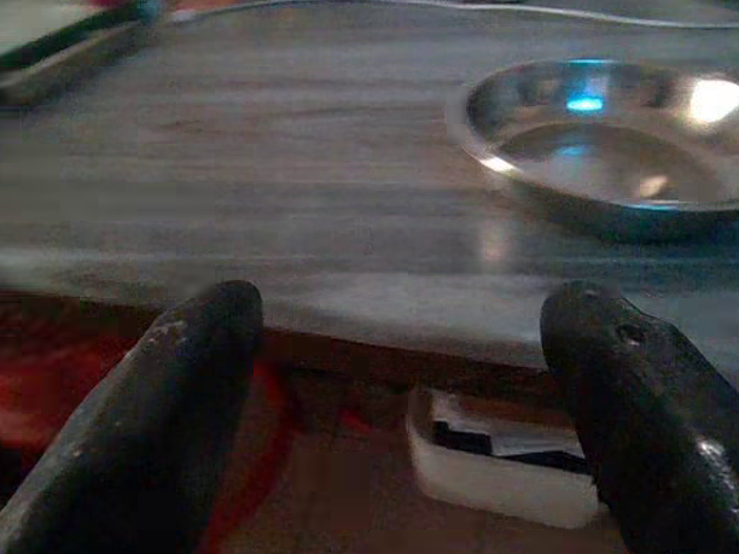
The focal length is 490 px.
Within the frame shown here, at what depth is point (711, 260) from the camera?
0.616ft

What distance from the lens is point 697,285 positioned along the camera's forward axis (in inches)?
7.07

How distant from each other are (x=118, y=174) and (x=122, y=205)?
3.0 centimetres

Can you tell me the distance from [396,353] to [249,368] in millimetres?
91

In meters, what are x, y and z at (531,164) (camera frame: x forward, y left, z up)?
(0.236, -0.078, 0.054)

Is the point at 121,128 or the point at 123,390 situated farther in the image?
the point at 121,128

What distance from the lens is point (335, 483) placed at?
2.875 feet

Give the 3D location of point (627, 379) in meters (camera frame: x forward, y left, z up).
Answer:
(0.071, -0.037, -0.015)

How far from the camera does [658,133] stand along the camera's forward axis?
245 millimetres

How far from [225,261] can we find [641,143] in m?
0.207

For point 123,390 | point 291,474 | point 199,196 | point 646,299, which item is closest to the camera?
point 123,390

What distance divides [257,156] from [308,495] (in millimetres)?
755

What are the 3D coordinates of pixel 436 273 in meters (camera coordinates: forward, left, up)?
(0.191, -0.026, 0.001)

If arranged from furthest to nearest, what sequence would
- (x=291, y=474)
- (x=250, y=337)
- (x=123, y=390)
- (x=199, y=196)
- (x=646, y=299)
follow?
(x=291, y=474), (x=199, y=196), (x=646, y=299), (x=250, y=337), (x=123, y=390)

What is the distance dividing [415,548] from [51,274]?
2.559 ft

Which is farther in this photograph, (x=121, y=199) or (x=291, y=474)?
(x=291, y=474)

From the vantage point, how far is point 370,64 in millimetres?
340

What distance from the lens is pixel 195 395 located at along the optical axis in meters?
0.068

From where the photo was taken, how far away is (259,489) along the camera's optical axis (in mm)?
871

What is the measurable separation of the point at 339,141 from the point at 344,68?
0.101 m

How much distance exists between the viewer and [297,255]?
8.02 inches

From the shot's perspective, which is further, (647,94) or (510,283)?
(647,94)

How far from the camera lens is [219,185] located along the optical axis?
24.4 centimetres
